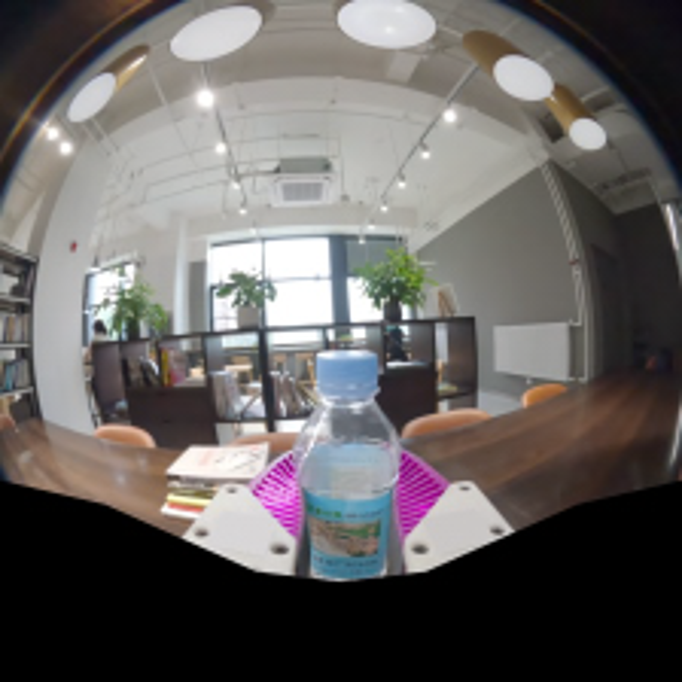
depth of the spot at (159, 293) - 4.91 m
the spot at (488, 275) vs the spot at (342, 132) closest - The spot at (342, 132)
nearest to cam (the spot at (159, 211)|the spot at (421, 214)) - The spot at (159, 211)
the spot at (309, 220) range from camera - 5.65 m
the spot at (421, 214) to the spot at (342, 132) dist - 3.34 m
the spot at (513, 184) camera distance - 2.82 m
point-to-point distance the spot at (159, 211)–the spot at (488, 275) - 6.72 m
